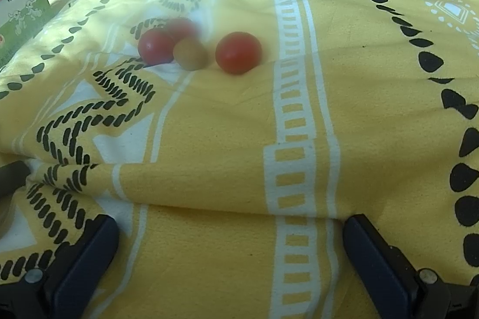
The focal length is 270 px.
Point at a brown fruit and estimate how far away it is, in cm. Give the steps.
Pixel: (189, 54)
Endpoints: (173, 57), (208, 50)
Size in the image = √((208 − 173)² + (57 − 50)²) = 36 px
True size ≈ 2.4 cm
Depth = focal length × true size ÷ size in the image = 270 × 2.4 ÷ 36 = 18.0 cm
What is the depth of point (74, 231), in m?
0.11
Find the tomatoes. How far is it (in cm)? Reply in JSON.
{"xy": [156, 47], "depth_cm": 18.1}
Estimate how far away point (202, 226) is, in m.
0.10
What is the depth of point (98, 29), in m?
0.24
